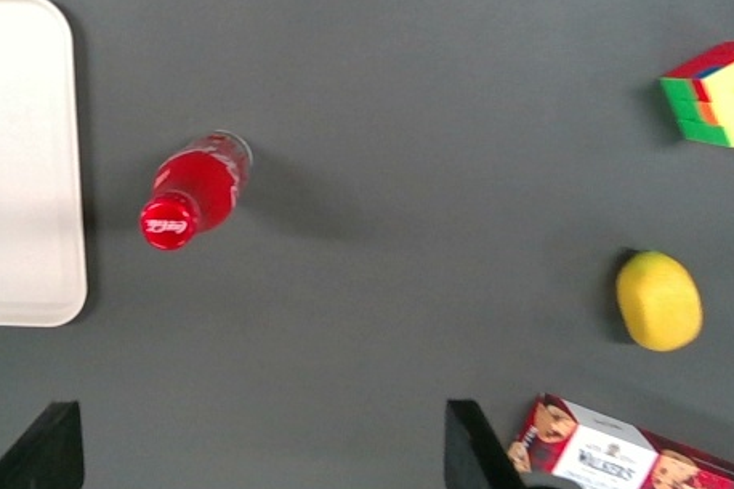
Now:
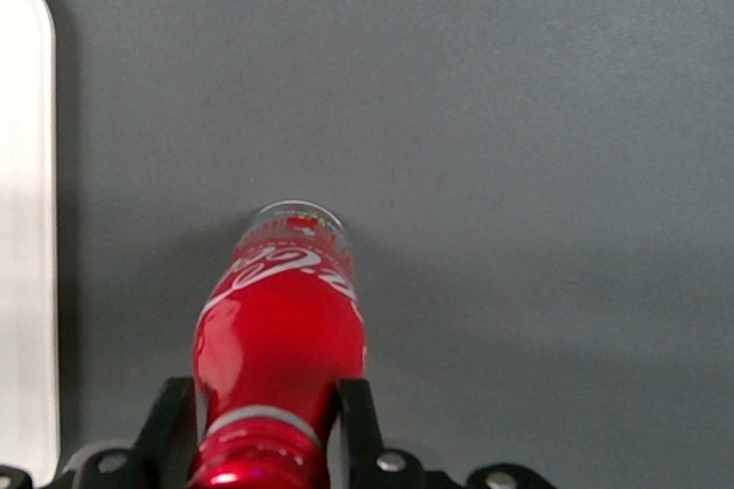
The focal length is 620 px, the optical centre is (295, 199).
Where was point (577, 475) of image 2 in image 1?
[400, 293]
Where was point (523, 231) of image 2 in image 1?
[354, 144]
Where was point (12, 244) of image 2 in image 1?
[54, 162]
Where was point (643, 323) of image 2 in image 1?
[432, 197]
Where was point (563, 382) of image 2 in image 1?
[386, 235]
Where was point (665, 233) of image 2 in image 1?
[440, 142]
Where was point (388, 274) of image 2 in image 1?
[275, 173]
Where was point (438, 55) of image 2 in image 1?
[295, 41]
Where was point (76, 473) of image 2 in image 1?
on the gripper
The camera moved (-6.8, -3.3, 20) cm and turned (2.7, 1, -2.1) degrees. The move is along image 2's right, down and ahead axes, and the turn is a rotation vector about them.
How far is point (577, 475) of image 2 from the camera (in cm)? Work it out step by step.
In image 1: (400, 293)
Lens distortion: small
Corrected for the turn = (400, 293) rotated by (-2.7, -1, 2.1) degrees = (386, 326)
Disparity in x = 386 - 577 = -191 px
Pixels from centre = 386 - 295 = 91 px
Depth = (focal length · move right - pixels from centre · move ahead) / disparity = (620 · (-6.8) - 91 · 20) / (-191) = (-4216 - 1820) / (-191) = -6036 / (-191) = 31.6 cm
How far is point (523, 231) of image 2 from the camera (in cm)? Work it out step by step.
In image 1: (354, 144)
Lens distortion: small
Corrected for the turn = (354, 144) rotated by (-2.7, -1, 2.1) degrees = (344, 175)
Disparity in x = 344 - 523 = -179 px
Pixels from centre = 344 - 295 = 49 px
Depth = (focal length · move right - pixels from centre · move ahead) / disparity = (620 · (-6.8) - 49 · 20) / (-179) = (-4216 - 980) / (-179) = -5196 / (-179) = 29.0 cm
